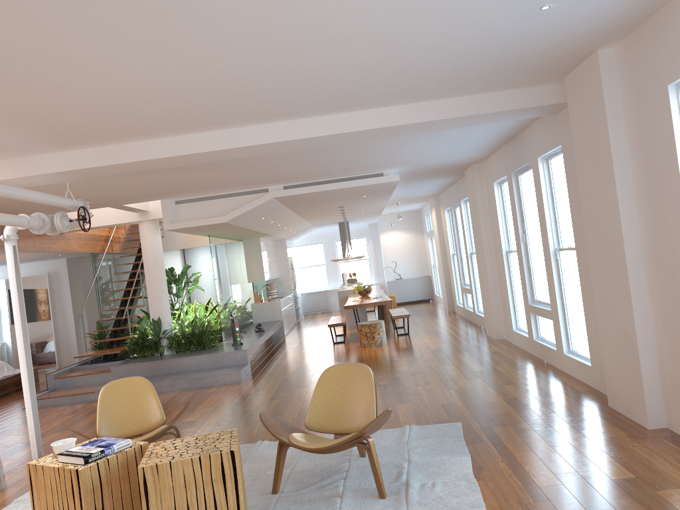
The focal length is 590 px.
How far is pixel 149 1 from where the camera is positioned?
8.83 feet

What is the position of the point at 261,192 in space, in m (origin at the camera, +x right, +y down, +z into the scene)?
(-1.13, -0.90, 8.54)

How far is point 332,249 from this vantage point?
18279 mm

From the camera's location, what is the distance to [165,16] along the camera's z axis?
287 cm

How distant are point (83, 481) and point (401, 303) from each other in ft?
48.1

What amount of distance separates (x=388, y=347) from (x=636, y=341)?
5.58 meters

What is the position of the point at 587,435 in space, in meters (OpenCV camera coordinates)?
(1.82, 1.33, 4.33)

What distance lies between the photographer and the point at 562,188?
605cm

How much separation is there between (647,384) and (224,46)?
371cm

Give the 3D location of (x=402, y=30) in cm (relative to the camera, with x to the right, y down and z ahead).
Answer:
(36, -131, 344)

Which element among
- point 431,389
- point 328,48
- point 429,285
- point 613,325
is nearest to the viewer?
point 328,48

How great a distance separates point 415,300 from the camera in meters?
17.2

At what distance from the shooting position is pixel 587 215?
4.89 metres

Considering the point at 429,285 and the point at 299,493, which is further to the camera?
the point at 429,285

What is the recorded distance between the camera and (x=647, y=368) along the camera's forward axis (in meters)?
4.28

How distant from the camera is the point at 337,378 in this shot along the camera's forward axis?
4.40 m

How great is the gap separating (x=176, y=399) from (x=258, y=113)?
439cm

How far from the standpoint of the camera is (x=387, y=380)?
7.11 meters

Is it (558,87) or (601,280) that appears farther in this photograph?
(558,87)

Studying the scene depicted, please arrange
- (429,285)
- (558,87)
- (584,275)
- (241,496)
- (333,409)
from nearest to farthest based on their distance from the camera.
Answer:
(241,496) < (333,409) < (558,87) < (584,275) < (429,285)

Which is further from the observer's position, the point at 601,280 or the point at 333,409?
the point at 601,280

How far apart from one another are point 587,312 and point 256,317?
8.81 meters

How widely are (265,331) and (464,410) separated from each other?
6.22 metres
